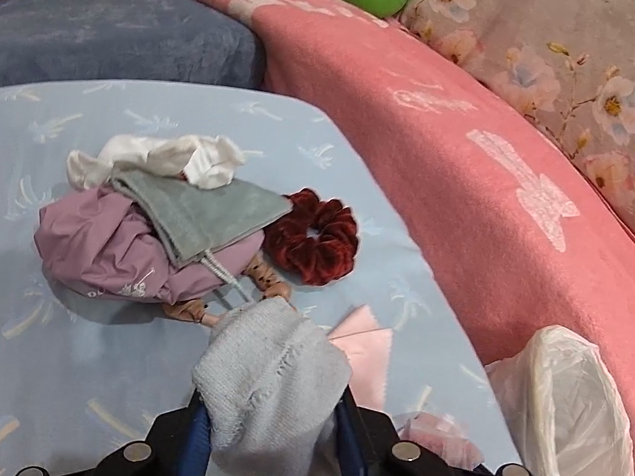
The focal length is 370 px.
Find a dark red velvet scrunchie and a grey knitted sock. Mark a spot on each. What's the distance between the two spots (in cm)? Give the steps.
Dark red velvet scrunchie: at (314, 244), depth ≈ 23.7 cm
Grey knitted sock: at (266, 393), depth ≈ 9.7 cm
Gap across the image ≈ 6.2 cm
Depth gap = 23.7 − 9.7 = 14.0 cm
Total distance = √(gap across the image² + depth gap²) = √(6.2² + 14.0²) = 15.3 cm
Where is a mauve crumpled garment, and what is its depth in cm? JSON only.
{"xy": [103, 248], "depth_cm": 16.6}
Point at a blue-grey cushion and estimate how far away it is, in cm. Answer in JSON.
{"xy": [72, 37], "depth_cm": 38.9}
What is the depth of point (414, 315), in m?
0.269
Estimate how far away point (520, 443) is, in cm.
23.6
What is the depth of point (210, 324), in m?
0.208
